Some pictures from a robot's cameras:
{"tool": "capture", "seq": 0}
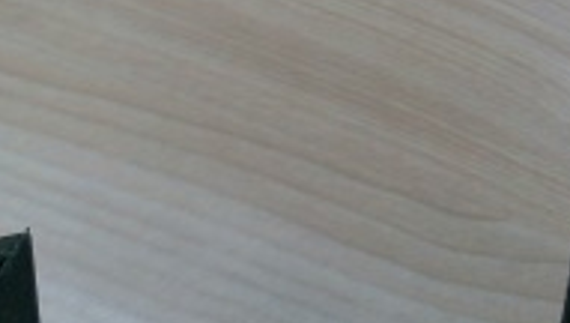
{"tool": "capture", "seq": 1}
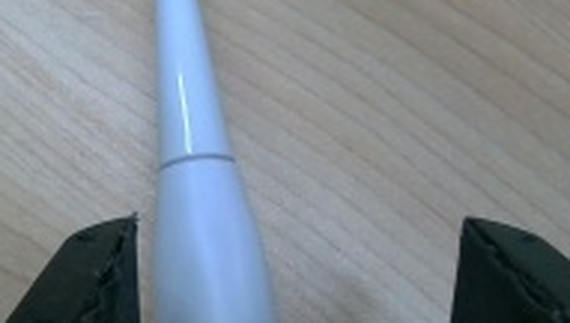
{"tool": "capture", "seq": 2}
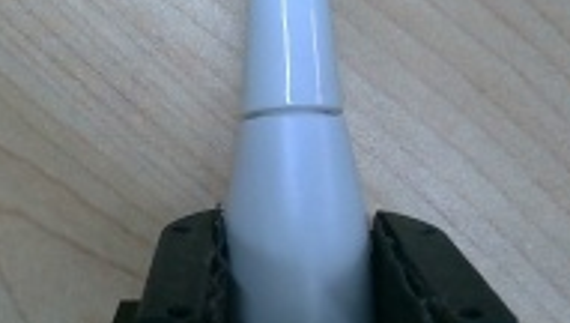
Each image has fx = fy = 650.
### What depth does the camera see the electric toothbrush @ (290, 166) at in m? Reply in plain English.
Measured from the camera, the electric toothbrush @ (290, 166) is 0.085 m away.

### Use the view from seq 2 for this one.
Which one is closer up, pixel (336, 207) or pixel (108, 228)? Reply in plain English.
For pixel (336, 207) versus pixel (108, 228), closer to the camera is pixel (336, 207).

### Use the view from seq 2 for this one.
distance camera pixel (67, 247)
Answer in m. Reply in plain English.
As far as I can tell, pixel (67, 247) is 0.111 m from the camera.

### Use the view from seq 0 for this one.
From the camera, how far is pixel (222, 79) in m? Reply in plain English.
The estimated depth of pixel (222, 79) from the camera is 0.183 m.

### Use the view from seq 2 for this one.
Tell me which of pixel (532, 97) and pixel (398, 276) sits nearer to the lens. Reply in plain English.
Weighing pixel (532, 97) against pixel (398, 276) for camera distance, the nearer is pixel (398, 276).

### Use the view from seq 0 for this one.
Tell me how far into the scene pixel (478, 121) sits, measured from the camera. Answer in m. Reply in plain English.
The estimated depth of pixel (478, 121) from the camera is 0.185 m.

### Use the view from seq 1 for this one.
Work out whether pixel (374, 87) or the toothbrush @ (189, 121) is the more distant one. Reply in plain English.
Between pixel (374, 87) and the toothbrush @ (189, 121), the object deeper in the scene is pixel (374, 87).

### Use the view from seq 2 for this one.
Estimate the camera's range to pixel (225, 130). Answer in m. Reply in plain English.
Pixel (225, 130) has a depth from the camera of 0.115 m.

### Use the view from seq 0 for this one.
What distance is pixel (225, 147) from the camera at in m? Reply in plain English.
Relative to the camera, pixel (225, 147) sits at a depth of 0.171 m.

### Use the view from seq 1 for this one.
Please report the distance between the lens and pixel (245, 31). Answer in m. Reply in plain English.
As far as I can tell, pixel (245, 31) is 0.157 m from the camera.

